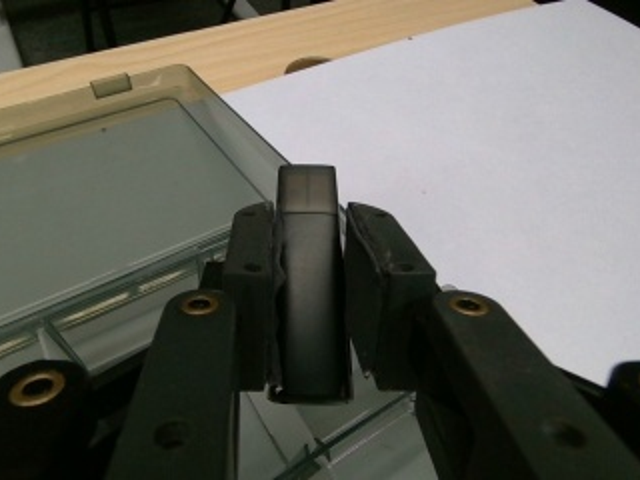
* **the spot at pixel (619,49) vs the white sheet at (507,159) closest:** the white sheet at (507,159)
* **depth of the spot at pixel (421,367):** 8 centimetres
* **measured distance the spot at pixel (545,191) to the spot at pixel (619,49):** 18 centimetres
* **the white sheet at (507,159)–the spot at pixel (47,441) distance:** 24 centimetres
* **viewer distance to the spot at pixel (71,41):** 126 centimetres
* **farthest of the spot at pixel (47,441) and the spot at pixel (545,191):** the spot at pixel (545,191)
